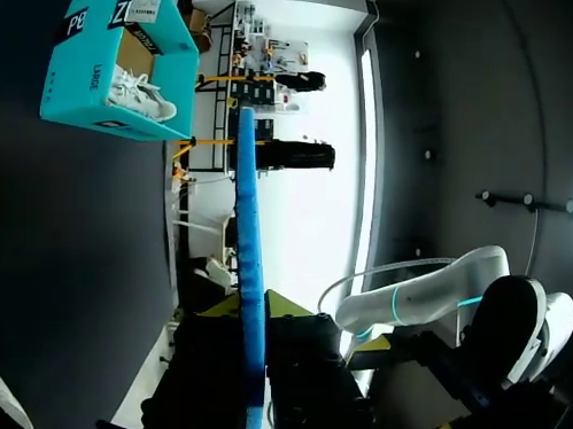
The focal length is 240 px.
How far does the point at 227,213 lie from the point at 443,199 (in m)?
2.81

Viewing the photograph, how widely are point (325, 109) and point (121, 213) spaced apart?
315.4 cm

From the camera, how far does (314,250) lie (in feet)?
11.20

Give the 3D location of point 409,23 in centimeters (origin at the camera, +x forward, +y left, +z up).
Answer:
(242.2, -195.9, 276.0)

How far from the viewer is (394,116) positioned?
9.371 feet

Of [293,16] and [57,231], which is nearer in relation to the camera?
[57,231]

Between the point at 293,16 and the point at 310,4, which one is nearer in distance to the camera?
the point at 310,4

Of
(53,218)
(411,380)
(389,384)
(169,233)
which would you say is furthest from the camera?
(389,384)

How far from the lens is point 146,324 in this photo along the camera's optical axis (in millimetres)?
630

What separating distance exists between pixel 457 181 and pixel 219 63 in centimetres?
344.6

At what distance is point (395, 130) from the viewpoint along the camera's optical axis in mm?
2887

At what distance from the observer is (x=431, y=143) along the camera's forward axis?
267.6 cm

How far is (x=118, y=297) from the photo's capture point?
18.93 inches

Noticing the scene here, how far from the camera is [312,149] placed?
7.300ft

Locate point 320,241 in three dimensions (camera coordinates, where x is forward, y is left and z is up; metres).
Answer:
(3.408, -0.490, -0.383)

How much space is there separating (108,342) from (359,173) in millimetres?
3426

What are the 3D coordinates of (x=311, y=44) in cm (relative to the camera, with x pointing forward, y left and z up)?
(293.0, -44.6, 249.2)

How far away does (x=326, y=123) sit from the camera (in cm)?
316.4

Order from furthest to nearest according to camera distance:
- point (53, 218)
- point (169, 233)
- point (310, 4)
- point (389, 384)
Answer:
point (389, 384)
point (310, 4)
point (169, 233)
point (53, 218)

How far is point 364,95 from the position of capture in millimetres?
2915

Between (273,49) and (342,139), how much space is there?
162.4 cm

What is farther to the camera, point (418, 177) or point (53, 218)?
point (418, 177)

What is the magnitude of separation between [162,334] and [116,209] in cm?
264.6
